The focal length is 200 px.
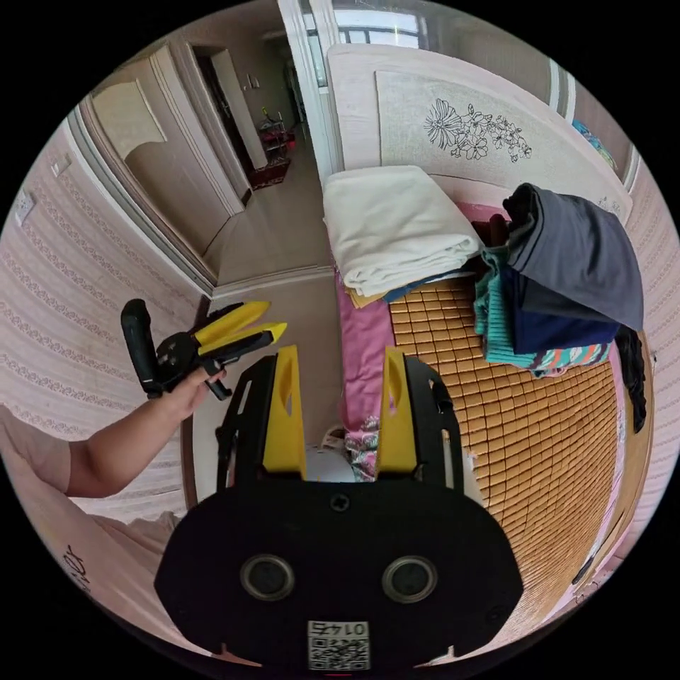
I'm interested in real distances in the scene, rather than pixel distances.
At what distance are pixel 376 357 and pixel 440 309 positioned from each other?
0.187 meters

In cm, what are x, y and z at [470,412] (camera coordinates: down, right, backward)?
(13.0, 25.3, -32.9)

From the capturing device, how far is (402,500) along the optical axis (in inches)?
1.70

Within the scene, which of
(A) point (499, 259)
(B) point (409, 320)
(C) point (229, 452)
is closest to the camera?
(C) point (229, 452)

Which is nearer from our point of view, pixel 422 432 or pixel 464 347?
pixel 422 432

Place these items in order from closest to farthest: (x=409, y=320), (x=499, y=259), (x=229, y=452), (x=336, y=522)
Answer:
(x=336, y=522) → (x=229, y=452) → (x=499, y=259) → (x=409, y=320)

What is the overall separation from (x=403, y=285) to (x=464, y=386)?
0.243 meters

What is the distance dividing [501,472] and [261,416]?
465mm

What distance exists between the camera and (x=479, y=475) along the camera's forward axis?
0.912 feet

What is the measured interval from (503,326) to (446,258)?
173mm

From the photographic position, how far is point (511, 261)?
0.819 ft

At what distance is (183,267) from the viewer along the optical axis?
897 mm

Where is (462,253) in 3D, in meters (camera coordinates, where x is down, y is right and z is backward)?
(-0.189, 0.246, -0.336)

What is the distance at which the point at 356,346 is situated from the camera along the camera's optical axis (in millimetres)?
431

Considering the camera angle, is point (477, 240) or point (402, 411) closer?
point (402, 411)

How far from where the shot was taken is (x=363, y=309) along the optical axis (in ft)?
1.462

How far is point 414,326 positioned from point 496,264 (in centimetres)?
21.3

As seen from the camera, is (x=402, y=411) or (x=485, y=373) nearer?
(x=402, y=411)

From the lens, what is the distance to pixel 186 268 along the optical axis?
0.921 m

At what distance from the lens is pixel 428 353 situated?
388mm

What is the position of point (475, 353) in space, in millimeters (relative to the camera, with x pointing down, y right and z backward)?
(14, 287, -370)

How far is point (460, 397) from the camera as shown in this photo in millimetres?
344
